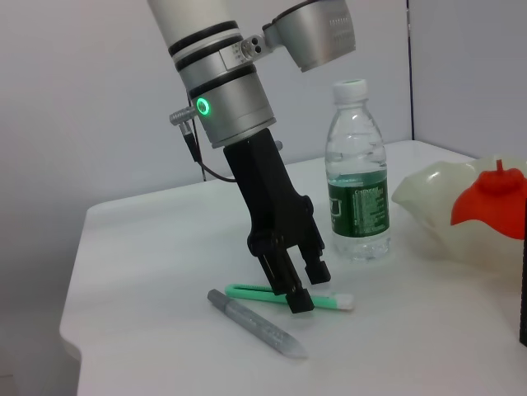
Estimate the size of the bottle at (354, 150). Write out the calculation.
Actual size ≈ 17.6 cm
Edges: (349, 81), (363, 259)
Size in the image = √((363 - 349)² + (259 - 81)²) = 179 px
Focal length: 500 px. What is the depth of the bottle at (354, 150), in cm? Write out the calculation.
Distance = focal length · actual size / size in the image = 500 · 17.6 / 179 = 49.2 cm
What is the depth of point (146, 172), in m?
0.846
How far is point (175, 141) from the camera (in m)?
0.845
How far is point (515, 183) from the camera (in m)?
0.479
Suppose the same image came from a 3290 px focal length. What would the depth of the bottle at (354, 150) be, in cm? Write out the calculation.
Distance = focal length · actual size / size in the image = 3290 · 17.6 / 179 = 323.5 cm
